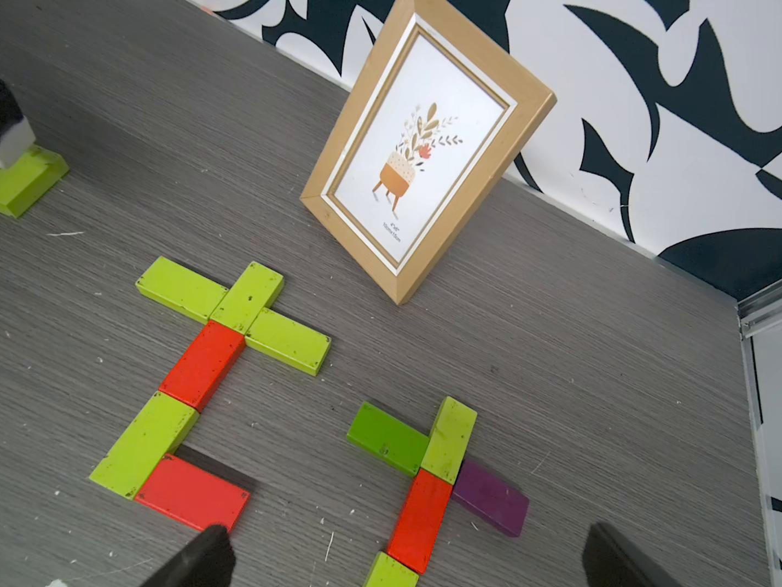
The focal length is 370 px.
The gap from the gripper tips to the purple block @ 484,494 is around 201 millimetres.
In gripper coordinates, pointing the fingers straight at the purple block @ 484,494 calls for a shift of 50 millimetres right and 140 millimetres down.
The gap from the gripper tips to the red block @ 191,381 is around 229 millimetres.
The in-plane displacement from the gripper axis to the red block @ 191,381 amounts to 160 millimetres left and 57 millimetres down.
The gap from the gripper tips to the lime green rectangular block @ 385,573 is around 176 millimetres.
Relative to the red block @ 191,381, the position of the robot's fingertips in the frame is lower.
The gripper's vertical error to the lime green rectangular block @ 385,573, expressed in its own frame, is 152 millimetres down.
